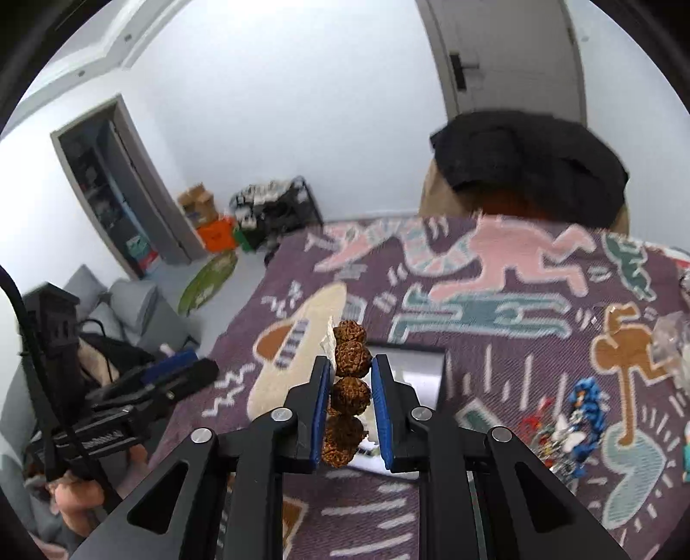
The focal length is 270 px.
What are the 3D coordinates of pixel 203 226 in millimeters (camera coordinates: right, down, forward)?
(-1426, -688, 2256)

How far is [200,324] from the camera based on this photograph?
1708mm

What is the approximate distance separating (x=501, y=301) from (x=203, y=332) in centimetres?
180.8

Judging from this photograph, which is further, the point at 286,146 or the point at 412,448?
the point at 286,146

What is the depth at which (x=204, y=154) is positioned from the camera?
5.849 ft

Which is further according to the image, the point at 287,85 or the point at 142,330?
the point at 287,85

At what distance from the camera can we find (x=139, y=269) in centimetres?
269.1

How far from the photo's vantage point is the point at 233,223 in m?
2.158

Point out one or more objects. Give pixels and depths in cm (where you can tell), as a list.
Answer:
- brown rough-bead bracelet (352, 388)
- cloth (496, 301): 29.5 cm
- blue bracelet (587, 407)
- box (425, 362): 22.3 cm

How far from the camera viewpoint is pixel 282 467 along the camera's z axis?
0.218ft

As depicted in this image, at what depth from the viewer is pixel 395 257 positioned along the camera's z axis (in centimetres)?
40.8

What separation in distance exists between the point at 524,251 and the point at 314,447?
0.384 meters

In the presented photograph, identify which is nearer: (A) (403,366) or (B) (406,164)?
(A) (403,366)

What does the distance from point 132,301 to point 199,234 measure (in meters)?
1.407

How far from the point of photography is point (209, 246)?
7.963 feet

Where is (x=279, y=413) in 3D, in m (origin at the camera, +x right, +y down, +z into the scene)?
(-0.023, 0.038, 0.080)

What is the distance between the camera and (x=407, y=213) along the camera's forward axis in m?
1.757

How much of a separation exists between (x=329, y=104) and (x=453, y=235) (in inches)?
56.98
